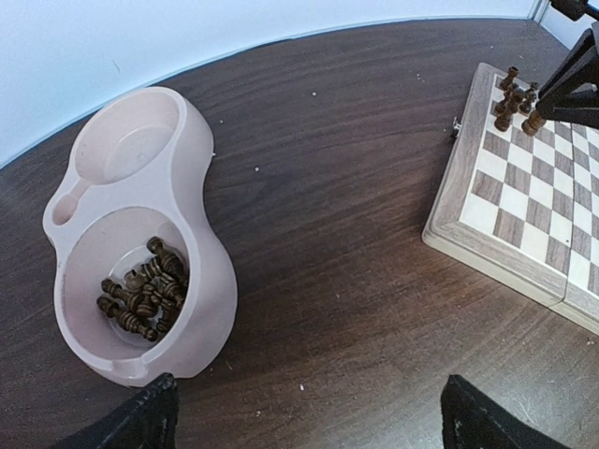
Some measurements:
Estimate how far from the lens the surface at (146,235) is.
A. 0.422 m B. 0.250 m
B
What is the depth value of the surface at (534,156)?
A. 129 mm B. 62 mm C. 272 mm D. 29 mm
C
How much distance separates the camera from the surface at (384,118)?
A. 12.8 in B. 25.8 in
A
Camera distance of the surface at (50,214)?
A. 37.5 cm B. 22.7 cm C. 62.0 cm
B
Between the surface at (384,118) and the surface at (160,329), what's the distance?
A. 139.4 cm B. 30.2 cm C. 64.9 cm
B
